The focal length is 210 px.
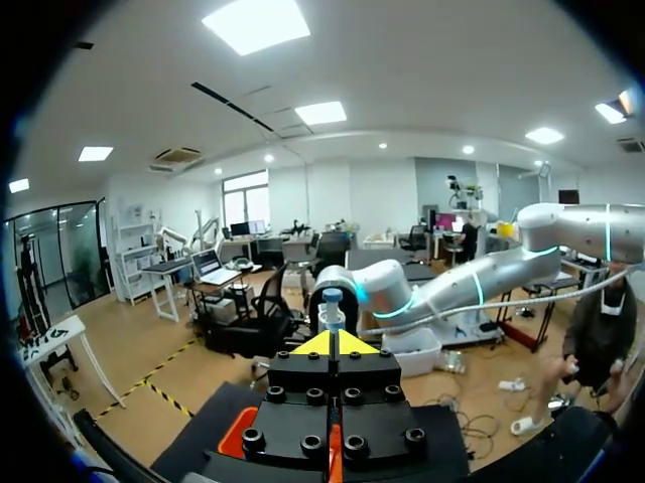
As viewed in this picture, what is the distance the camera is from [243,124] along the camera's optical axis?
2418mm

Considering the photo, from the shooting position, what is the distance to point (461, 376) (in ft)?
4.141

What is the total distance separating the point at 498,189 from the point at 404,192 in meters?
2.732

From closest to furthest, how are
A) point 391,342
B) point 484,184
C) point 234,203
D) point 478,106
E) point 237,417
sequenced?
point 237,417 < point 391,342 < point 478,106 < point 484,184 < point 234,203

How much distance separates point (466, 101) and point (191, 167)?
16.181ft

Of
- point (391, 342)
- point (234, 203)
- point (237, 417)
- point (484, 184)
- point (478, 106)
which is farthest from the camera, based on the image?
point (234, 203)

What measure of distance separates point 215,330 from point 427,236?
13.999 ft

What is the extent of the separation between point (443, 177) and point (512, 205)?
2.247 meters

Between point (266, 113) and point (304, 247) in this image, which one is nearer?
point (266, 113)

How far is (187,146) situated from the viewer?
102.09 inches

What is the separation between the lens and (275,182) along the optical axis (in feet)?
16.979

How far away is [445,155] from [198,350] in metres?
5.742

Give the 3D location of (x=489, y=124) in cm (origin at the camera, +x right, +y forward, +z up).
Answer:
(243.5, 221.9, 199.8)

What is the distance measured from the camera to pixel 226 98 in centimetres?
163.5

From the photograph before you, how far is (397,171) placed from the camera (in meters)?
4.633

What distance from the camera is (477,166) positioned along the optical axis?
4.259 metres

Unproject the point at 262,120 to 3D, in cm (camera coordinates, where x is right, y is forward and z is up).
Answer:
(-98.2, 244.9, 183.3)

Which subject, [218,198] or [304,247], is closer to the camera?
[304,247]

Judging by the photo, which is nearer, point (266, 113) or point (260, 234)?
point (266, 113)

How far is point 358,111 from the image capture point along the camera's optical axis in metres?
2.461

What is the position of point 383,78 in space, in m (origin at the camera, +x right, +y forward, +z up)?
(0.517, 1.627, 1.788)

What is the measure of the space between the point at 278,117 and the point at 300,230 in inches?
95.70

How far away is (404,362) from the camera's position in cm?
132.9
